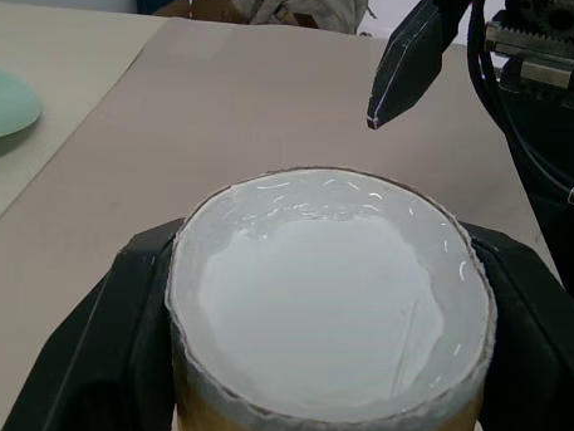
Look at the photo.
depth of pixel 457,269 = 2.9 in
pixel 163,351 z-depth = 2.8 in
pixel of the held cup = 330,316
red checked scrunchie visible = no
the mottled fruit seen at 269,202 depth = not found
